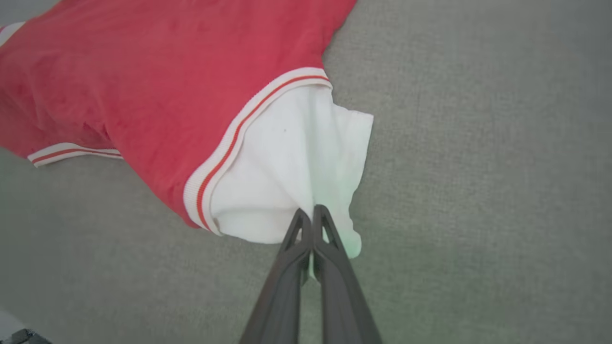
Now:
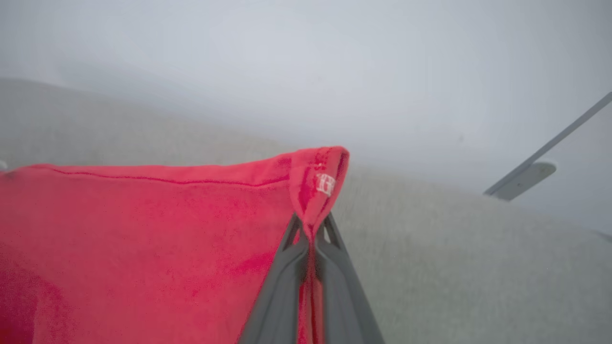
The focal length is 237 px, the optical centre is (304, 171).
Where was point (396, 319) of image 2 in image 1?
[433, 31]
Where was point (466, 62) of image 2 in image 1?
out of view
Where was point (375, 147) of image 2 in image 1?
out of view
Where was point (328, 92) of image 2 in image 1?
out of view
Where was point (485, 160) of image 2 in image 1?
out of view
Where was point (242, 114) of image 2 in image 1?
out of view
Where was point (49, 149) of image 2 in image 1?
out of view
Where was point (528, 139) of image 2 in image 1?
out of view
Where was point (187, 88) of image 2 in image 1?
out of view
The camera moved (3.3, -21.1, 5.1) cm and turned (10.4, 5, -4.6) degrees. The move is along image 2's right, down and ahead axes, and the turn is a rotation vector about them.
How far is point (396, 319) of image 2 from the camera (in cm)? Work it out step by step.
Match in image 1: (433, 31)
Lens distortion: small
Without the rotation = (433, 31) rotated by (-10.4, -5, 4.6) degrees = (406, 97)
Shift in y = 97 - 319 = -222 px
Pixels from centre = 97 - 171 = -74 px
Depth = (focal length * move down - pixels from centre * move ahead) / shift = (237 * (-21.1) - (-74) * 5.1) / (-222) = (-5000.7 - (-377.4)) / (-222) = -4623.3 / (-222) = 20.8 cm
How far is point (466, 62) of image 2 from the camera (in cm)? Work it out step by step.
Match in image 1: out of view, so can't triangulate
Estimated depth ≈ 25.7 cm
